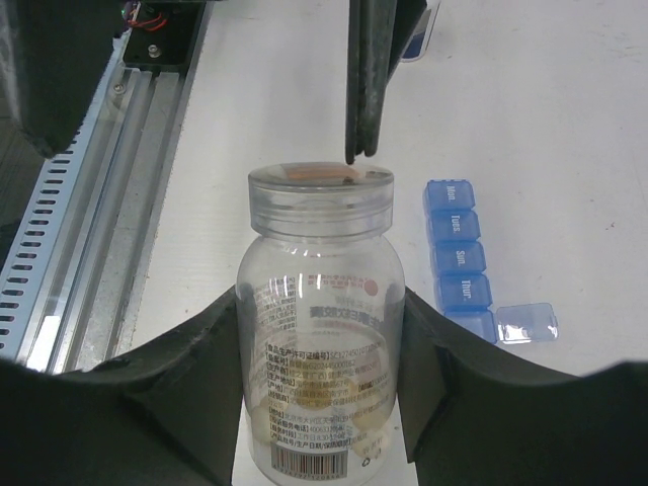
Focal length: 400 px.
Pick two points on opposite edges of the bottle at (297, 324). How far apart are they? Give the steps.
Real span ~ 4.7 cm
Edges: (238, 324), (402, 324)
Span in the image = 402 - 238 = 164 px
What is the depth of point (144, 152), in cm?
38.4
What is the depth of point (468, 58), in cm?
42.9
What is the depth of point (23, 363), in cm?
30.8
